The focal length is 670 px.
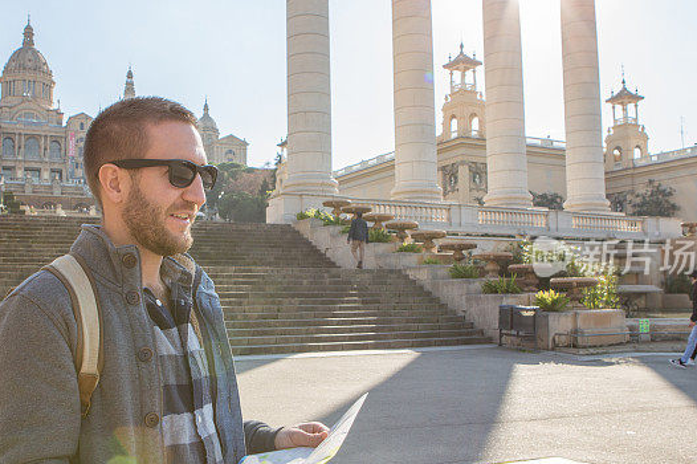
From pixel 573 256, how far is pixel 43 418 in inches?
697

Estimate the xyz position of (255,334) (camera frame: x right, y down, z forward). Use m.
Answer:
(-1.97, 2.16, 13.78)

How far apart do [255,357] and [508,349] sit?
17.6ft

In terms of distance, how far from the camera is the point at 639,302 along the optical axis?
2693cm

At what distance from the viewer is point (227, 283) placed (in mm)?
16151

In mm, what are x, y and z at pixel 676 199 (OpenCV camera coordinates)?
(26368, -2553, 56288)

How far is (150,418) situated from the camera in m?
1.65

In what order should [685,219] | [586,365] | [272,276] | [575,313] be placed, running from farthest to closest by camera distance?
[685,219] → [272,276] → [575,313] → [586,365]

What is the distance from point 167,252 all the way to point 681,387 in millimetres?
9121

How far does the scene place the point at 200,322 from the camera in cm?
208

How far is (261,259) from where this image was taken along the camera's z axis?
2052 centimetres

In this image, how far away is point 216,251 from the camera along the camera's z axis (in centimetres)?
2015

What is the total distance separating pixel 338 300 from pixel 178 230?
14.5m

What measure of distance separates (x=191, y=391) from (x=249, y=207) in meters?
67.6

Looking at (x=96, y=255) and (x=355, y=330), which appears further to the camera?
(x=355, y=330)

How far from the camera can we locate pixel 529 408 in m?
7.65

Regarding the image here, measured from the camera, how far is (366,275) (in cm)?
1866

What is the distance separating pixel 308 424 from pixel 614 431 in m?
5.31

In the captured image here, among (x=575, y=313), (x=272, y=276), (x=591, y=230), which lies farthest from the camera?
(x=591, y=230)

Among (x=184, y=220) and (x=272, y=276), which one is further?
(x=272, y=276)

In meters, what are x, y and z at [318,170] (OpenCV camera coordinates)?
(-1.20, -2.39, 26.06)

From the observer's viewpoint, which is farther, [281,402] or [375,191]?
[375,191]

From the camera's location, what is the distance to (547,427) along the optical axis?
21.9ft
